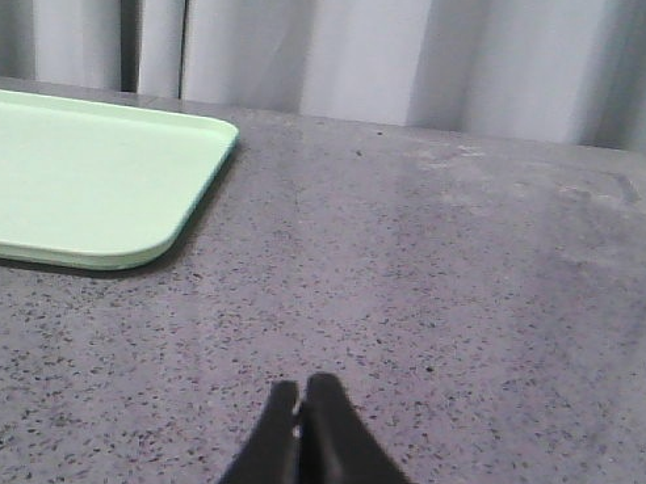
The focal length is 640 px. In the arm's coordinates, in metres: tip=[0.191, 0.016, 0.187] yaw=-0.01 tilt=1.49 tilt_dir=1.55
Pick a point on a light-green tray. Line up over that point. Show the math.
Light-green tray: at (41, 173)
Where the gripper would land: below the image
Offset right in the image ≈ -0.169 m
Offset up in the image ≈ 0.312 m
Image right, in the arm's axes = (cos(yaw), sin(yaw)) = (cos(-0.01), sin(-0.01)) = (1.000, -0.010)
Image up, in the arm's axes = (-sin(yaw), cos(yaw)) = (0.010, 1.000)
Move = offset right × image right + offset up × image up = -0.169 × (1.000, -0.010) + 0.312 × (0.010, 1.000) = (-0.166, 0.314) m
New position = tip + move = (0.191, 0.016) + (-0.166, 0.314) = (0.025, 0.330) m
Length of the move = √((-0.166)² + 0.314²) = 0.355 m
Already lined up (within 0.02 m)? 0.355 ≥ 0.02, so no
